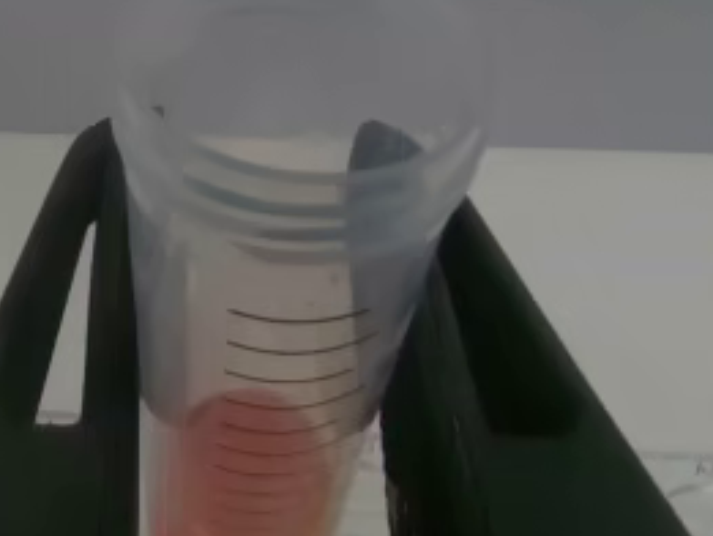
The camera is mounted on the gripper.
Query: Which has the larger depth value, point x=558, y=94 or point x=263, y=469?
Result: point x=558, y=94
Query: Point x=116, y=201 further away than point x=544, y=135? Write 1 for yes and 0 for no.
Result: 0
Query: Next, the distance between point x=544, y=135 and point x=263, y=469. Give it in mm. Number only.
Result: 296
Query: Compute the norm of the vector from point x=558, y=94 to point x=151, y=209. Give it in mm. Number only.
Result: 297
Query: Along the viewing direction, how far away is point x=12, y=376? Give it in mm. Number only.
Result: 79
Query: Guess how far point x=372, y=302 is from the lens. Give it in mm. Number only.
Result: 99
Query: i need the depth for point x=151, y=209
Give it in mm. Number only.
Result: 96
